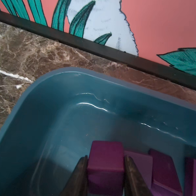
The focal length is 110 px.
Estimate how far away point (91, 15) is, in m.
0.180
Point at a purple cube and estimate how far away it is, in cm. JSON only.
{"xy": [105, 162], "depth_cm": 8.4}
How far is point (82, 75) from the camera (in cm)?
10.7
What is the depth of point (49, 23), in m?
0.229
